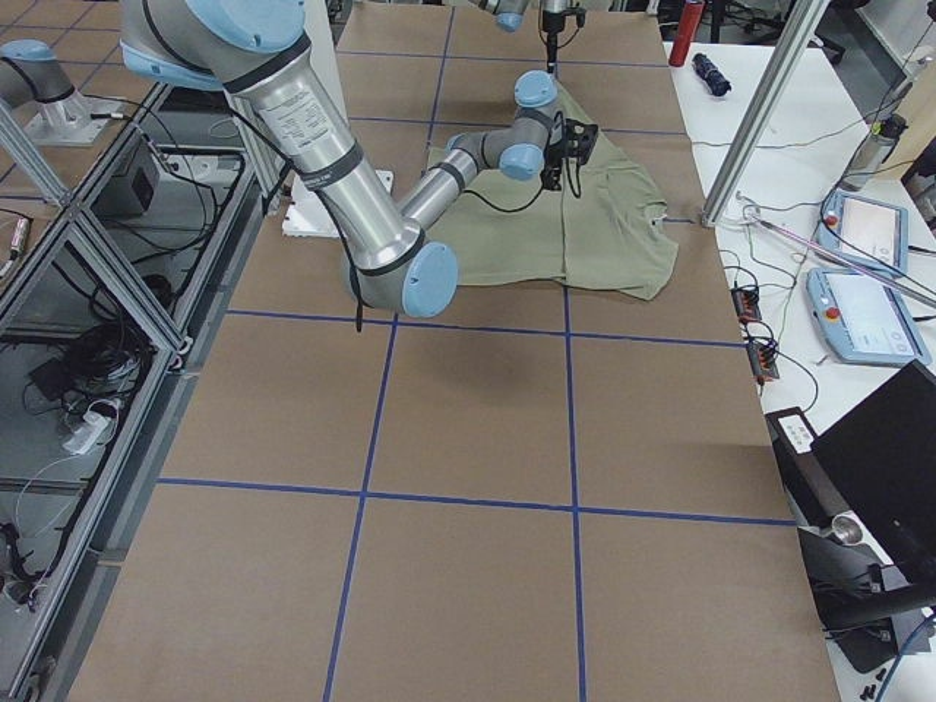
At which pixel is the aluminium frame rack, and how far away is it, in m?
(108, 316), 2.097 m
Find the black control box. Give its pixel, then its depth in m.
(130, 187), 2.389 m
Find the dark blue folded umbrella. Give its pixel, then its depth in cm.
(714, 79), 198.6 cm
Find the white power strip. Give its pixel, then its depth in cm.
(94, 424), 184.3 cm
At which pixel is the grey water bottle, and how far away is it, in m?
(884, 135), 1.555 m
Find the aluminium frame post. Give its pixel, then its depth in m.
(797, 32), 1.027 m
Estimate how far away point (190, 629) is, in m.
0.890
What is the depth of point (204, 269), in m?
2.317
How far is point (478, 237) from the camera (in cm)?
141.3
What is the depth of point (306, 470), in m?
1.046
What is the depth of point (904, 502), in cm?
84.8
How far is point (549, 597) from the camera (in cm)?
92.1
